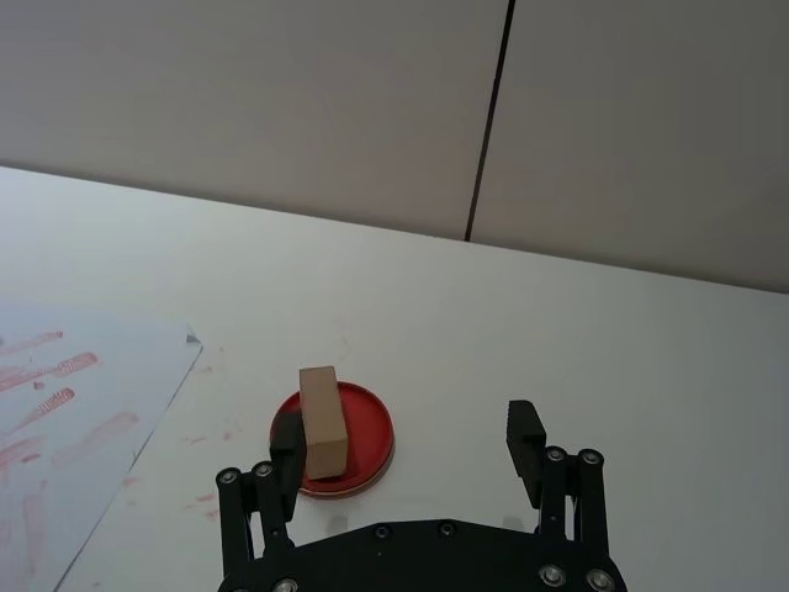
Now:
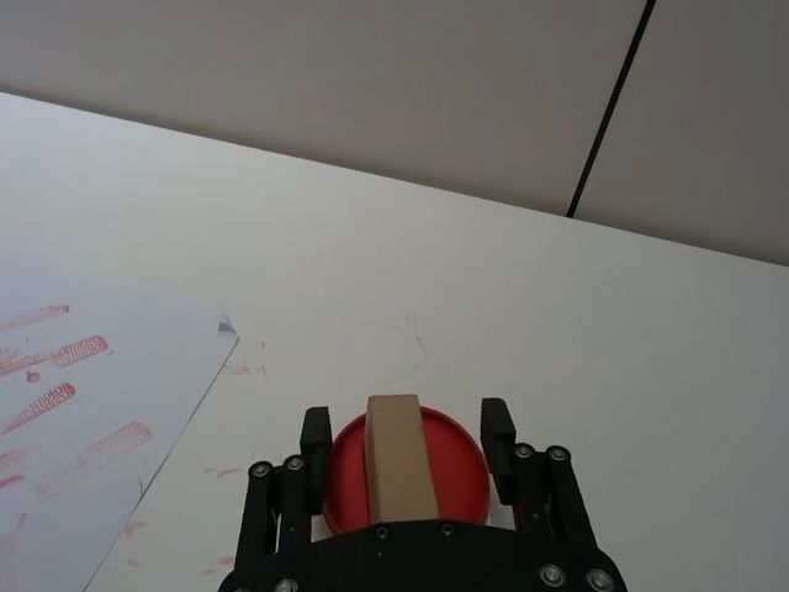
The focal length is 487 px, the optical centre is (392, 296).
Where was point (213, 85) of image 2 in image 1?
[171, 150]
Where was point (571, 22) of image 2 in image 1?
[444, 97]
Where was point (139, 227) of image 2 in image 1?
[115, 268]
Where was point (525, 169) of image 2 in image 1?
[428, 205]
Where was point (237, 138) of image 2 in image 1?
[193, 192]
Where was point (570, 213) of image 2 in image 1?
[466, 238]
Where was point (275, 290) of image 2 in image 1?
[230, 310]
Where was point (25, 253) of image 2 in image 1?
[19, 293]
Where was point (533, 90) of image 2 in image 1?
[424, 146]
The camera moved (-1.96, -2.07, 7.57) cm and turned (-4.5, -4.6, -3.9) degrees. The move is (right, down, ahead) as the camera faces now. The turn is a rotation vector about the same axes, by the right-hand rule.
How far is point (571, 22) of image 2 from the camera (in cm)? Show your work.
Same point in image 1: (444, 97)
Lens distortion: small
Without the rotation = (444, 97) rotated by (4.5, 4.6, 3.9) degrees = (502, 53)
Disparity in x = 502 - 571 = -69 px
Pixels from centre = 502 - 392 = 110 px
Depth = (focal length × move right - pixels from centre × move ahead) / disparity = (487 × (-1.96) - 110 × 7.57) / (-69) = (-954.52 - 832.7) / (-69) = -1787.22 / (-69) = 25.9 cm
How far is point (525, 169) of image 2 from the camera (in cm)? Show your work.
Same point in image 1: (428, 205)
Lens distortion: small
Without the rotation = (428, 205) rotated by (4.5, 4.6, 3.9) degrees = (476, 168)
Disparity in x = 476 - 525 = -49 px
Pixels from centre = 476 - 392 = 84 px
Depth = (focal length × move right - pixels from centre × move ahead) / disparity = (487 × (-1.96) - 84 × 7.57) / (-49) = (-954.52 - 635.88) / (-49) = -1590.4 / (-49) = 32.5 cm
